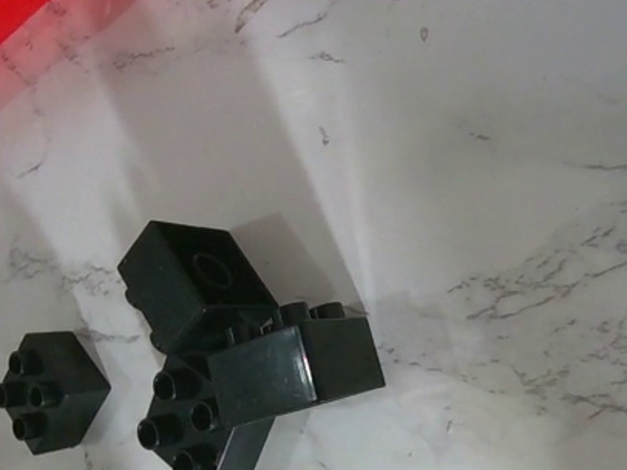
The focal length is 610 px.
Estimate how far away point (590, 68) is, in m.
0.132
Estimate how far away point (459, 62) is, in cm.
14.8
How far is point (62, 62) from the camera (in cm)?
23.2
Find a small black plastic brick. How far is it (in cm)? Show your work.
Position in the image: (54, 390)
Opposite edges: (19, 349), (83, 439)
Apparent span = sqrt((83 - 19)^2 + (439 - 349)^2) = 110 px
Physical span ≈ 4.1 cm
Distance from the camera = focal length * physical span / apparent span = 610 * 4.1 / 110 = 22.7 cm
